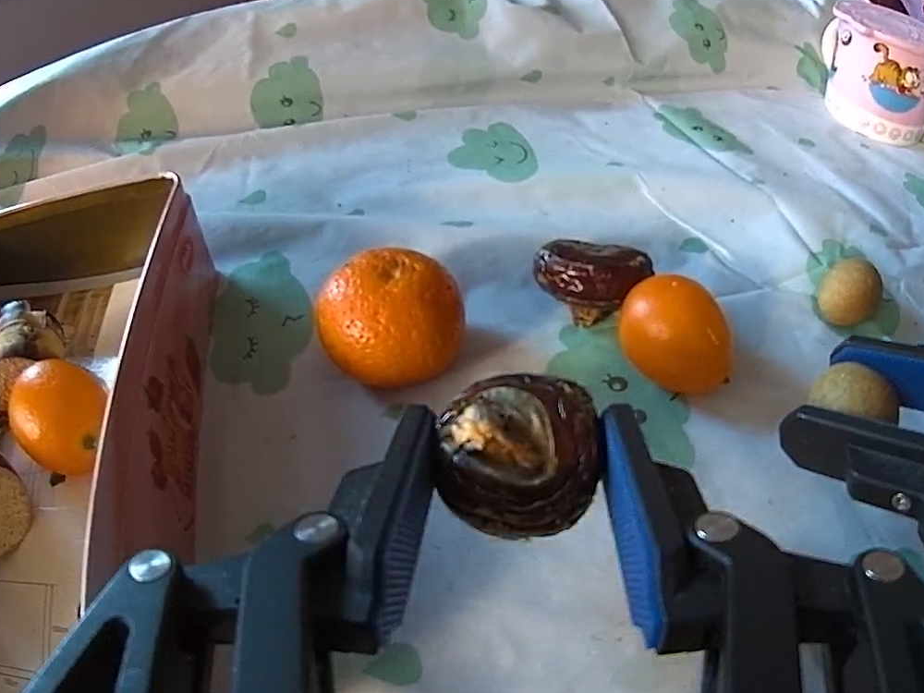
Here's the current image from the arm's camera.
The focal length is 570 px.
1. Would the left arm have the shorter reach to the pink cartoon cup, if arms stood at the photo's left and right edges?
no
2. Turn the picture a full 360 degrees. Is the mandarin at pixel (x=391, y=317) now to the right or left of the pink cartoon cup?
left
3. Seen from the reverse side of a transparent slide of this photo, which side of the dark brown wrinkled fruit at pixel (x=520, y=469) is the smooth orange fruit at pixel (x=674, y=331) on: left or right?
left
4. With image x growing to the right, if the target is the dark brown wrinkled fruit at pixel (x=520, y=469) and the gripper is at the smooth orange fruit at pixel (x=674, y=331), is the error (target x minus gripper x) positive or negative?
negative
